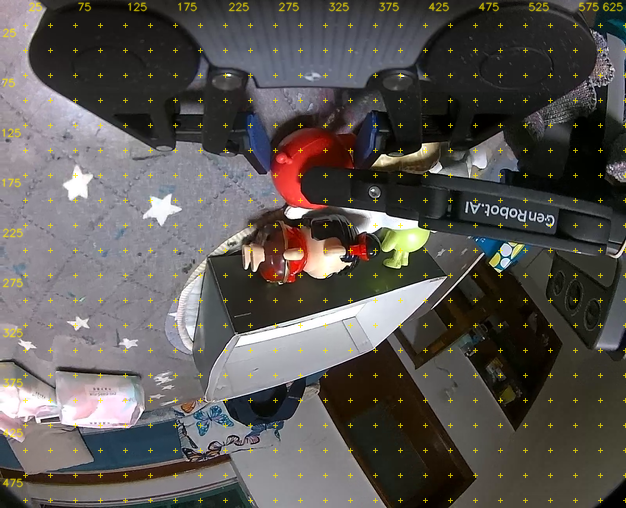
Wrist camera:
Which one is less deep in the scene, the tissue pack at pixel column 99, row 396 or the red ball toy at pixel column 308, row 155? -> red ball toy
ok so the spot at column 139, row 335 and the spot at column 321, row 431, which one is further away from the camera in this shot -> spot at column 321, row 431
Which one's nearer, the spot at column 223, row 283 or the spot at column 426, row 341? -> spot at column 223, row 283
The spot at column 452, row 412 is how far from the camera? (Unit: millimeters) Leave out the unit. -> 2095
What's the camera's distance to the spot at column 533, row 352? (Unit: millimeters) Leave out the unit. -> 3028
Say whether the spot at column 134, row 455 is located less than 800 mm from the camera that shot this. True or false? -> False.
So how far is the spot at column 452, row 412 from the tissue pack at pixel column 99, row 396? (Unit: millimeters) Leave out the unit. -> 2791
